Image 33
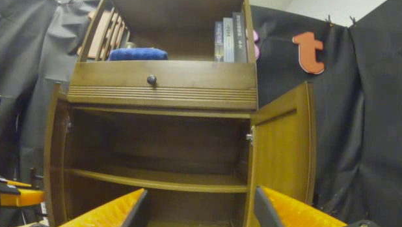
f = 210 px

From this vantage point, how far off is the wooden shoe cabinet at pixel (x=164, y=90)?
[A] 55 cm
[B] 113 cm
A
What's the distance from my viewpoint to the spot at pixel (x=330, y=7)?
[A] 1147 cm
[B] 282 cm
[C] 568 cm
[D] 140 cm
D
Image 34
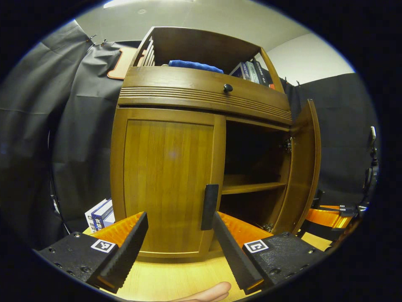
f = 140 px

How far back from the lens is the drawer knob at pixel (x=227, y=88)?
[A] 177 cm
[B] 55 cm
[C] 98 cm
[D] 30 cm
D
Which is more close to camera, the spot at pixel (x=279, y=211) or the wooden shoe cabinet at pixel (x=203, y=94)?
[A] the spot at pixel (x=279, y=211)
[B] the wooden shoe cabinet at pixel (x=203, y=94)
B
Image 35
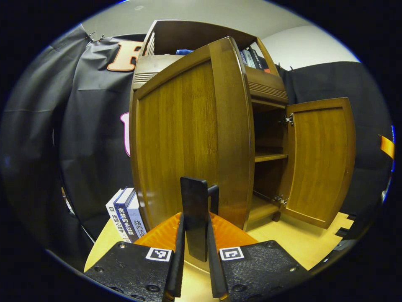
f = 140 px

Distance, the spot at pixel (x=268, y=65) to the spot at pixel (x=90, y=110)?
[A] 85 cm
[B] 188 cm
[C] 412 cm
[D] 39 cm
A
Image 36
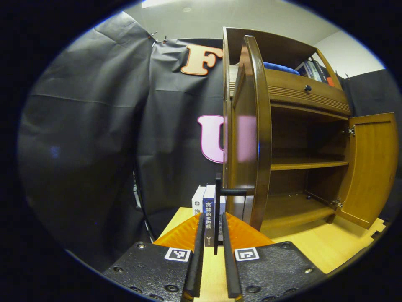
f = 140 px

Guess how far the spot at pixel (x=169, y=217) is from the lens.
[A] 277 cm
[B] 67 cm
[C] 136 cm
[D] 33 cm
B
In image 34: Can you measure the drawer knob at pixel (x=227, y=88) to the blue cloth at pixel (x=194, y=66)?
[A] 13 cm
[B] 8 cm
A
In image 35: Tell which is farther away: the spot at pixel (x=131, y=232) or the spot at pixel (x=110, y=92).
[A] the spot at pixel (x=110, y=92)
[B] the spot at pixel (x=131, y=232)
A
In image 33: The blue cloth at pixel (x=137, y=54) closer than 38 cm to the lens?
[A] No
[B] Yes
A
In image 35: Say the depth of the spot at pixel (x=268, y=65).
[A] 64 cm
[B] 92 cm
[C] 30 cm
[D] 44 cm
D
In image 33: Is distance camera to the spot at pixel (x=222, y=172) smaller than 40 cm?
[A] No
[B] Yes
A
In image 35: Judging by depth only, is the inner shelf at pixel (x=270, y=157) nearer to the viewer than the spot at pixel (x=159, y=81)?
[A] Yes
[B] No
B
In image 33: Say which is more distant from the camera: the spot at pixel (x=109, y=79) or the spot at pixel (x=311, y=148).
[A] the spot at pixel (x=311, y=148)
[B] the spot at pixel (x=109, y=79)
B
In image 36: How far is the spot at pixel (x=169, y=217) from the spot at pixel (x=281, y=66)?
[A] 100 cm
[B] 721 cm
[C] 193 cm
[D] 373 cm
A
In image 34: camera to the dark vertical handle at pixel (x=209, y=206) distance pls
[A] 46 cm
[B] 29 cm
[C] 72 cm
B
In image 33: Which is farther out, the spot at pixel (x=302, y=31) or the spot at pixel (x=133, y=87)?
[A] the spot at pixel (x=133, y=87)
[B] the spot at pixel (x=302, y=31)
B
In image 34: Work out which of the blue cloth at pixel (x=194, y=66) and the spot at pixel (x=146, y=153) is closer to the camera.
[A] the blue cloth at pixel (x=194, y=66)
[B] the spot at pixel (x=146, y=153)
B
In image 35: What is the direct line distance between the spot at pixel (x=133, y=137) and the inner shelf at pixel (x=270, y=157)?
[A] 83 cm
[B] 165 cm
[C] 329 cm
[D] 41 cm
D
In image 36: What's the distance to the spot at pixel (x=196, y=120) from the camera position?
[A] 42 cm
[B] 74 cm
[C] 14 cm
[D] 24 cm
B
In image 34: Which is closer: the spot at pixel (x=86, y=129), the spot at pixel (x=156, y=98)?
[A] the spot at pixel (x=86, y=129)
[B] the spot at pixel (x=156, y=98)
B
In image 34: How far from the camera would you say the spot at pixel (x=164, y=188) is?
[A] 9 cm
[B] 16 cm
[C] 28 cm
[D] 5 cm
C
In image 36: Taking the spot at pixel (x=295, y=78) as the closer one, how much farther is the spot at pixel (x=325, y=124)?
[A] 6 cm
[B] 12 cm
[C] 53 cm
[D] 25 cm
B
